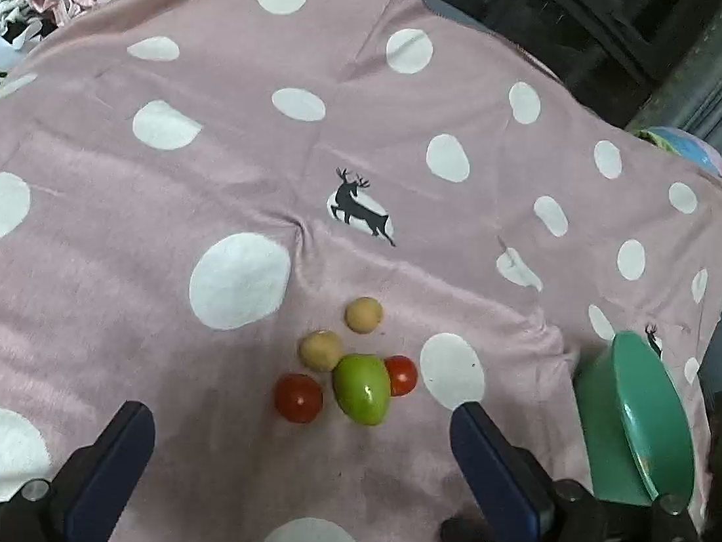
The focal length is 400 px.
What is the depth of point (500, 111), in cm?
48.8
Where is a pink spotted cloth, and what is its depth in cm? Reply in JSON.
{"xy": [136, 224], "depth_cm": 25.6}
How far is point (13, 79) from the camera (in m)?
0.313
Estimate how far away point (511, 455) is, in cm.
8.4
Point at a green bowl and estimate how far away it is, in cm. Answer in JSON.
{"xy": [635, 423], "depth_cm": 23.0}
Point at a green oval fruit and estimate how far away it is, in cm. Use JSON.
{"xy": [362, 378], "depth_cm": 23.0}
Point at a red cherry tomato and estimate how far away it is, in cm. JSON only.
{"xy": [296, 394], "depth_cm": 21.6}
